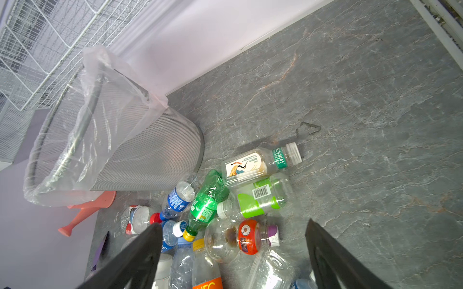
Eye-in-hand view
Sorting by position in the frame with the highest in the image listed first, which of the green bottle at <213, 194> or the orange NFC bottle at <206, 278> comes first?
the green bottle
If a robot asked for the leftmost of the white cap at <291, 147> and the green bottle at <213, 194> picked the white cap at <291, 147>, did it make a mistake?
yes
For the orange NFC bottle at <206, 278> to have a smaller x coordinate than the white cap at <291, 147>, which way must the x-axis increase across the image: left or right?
right
